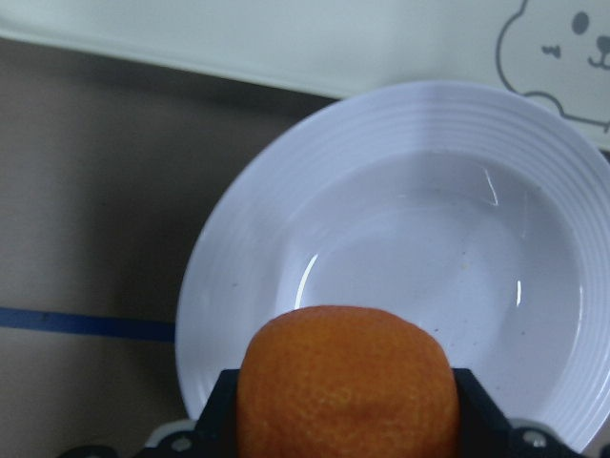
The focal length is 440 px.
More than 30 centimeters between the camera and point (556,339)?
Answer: no
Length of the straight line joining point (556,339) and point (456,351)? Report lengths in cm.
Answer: 4.5 centimeters
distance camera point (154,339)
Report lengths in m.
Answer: 0.199 meters
